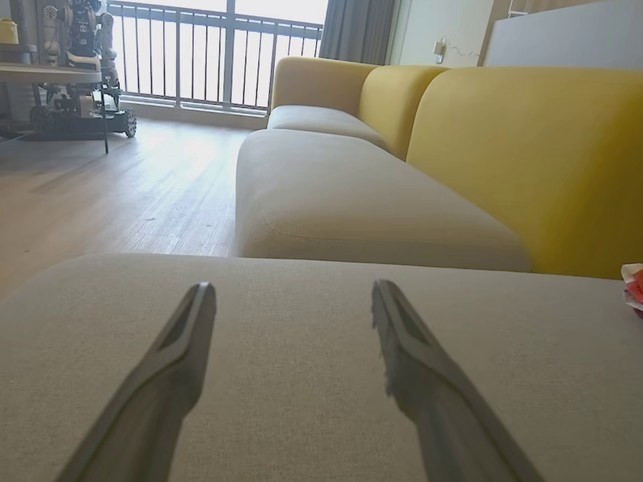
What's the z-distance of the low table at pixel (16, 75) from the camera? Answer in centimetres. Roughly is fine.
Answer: The low table at pixel (16, 75) sits about 175 centimetres away.
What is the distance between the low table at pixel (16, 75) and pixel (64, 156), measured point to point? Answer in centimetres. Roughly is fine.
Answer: Around 51 centimetres, point to point.
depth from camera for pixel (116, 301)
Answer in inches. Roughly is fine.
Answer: The depth is 15 inches.
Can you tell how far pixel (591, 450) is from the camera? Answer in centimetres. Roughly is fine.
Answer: I'd estimate 28 centimetres.
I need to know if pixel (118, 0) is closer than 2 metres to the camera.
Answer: No
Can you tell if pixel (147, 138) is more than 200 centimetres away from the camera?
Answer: Yes
